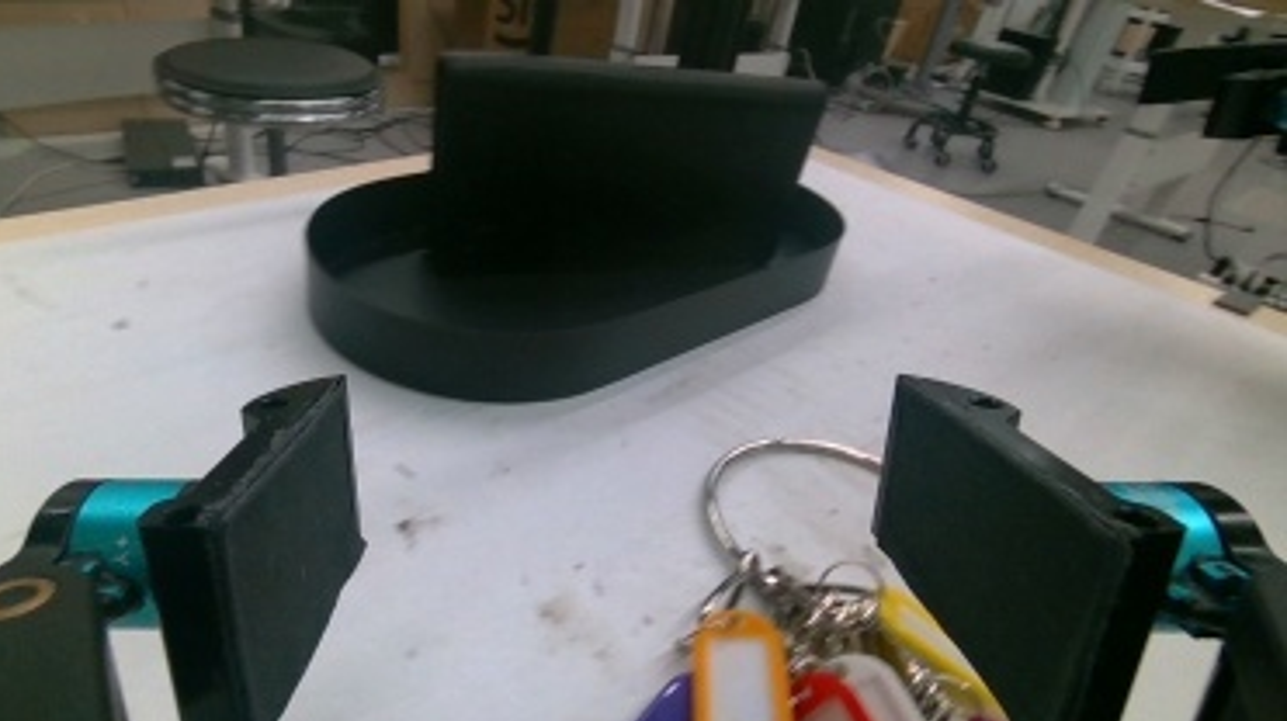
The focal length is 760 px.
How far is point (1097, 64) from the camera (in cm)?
400.5
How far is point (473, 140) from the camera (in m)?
0.316
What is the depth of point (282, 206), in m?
0.400
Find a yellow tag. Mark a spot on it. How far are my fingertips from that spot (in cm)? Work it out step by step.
Where the fingertips would meet: pixel (616, 465), depth: about 11.4 cm
Yellow tag: pixel (744, 712), depth: about 17.1 cm
Forward = object depth - fingertip depth = 17.1 - 11.4 = 5.7 cm
Right of the fingertips: about 3.4 cm
Down from the fingertips: about 6.0 cm
Straight-line distance = sqrt(forward^2 + right^2 + down^2) = sqrt(5.7^2 + 3.4^2 + 6.0^2) = 8.9 cm
